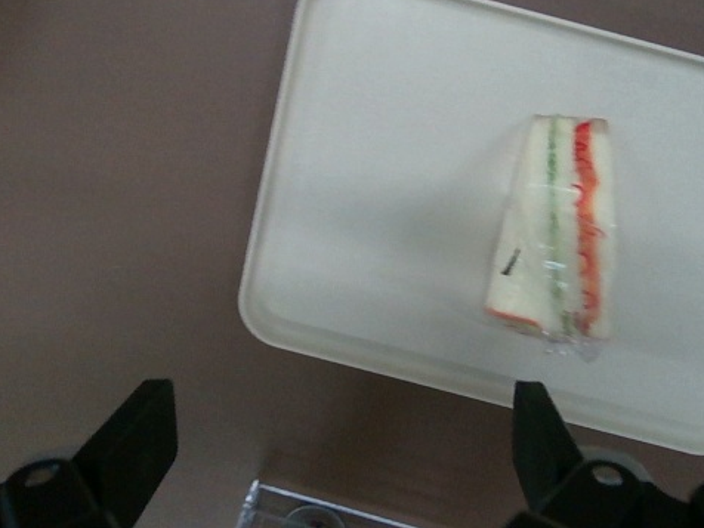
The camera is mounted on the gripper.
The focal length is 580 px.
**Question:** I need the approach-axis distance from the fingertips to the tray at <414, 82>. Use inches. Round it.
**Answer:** 9 inches along the approach axis.

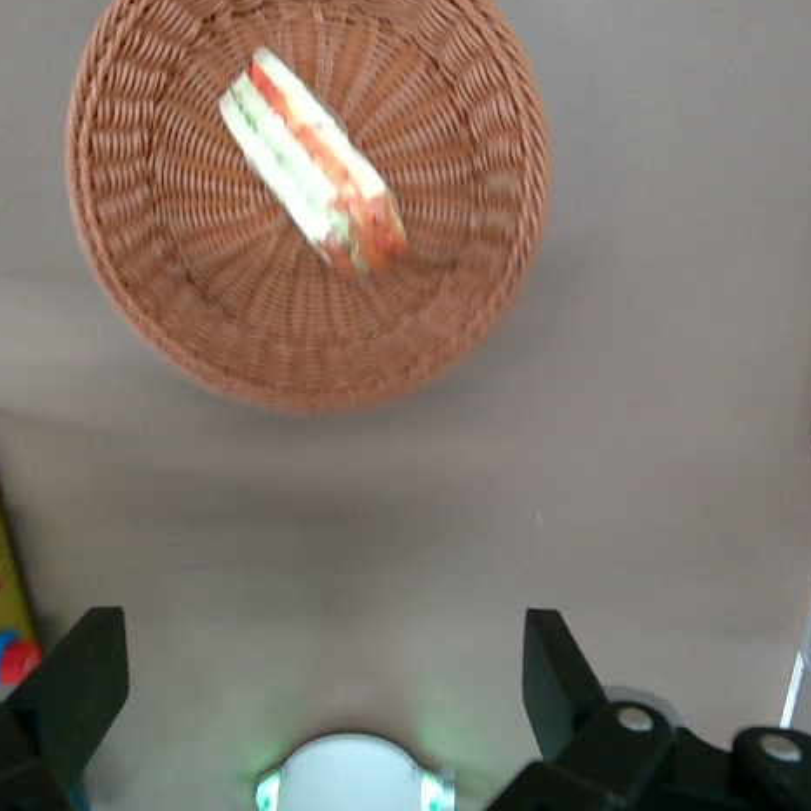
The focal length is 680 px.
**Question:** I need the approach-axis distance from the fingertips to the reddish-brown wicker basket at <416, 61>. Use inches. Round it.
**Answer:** 12 inches along the approach axis.

